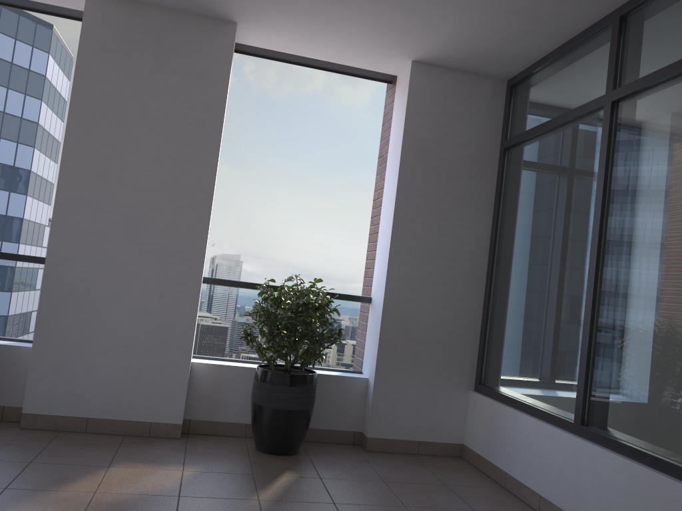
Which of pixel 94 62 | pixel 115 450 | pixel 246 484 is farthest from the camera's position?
pixel 94 62

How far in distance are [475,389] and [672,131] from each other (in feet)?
7.62

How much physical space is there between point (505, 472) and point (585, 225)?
165 cm

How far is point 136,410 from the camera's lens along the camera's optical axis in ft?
12.9

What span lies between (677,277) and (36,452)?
3.49 m

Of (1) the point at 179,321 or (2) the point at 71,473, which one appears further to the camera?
(1) the point at 179,321

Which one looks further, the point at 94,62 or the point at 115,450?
the point at 94,62

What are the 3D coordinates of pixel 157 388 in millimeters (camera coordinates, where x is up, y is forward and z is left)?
(-894, 3956, 1229)

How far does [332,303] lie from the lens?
458 centimetres

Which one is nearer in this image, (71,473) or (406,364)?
(71,473)

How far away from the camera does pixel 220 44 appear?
4.12m

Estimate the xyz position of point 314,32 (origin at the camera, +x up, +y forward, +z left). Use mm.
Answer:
(1569, 4147, 185)

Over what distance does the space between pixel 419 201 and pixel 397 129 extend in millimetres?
609

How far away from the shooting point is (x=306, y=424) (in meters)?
3.92

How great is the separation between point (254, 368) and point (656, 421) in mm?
2581

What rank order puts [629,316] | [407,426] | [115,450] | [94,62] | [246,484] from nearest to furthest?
[629,316] < [246,484] < [115,450] < [94,62] < [407,426]

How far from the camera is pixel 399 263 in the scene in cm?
435

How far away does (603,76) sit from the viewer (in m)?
3.43

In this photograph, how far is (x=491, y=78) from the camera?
4.56 m

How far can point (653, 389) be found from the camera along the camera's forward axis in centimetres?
274

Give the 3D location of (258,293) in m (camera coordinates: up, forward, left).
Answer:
(-0.27, 4.13, 0.57)

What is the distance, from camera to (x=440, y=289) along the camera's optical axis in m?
4.41

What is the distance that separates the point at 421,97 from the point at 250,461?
9.31ft
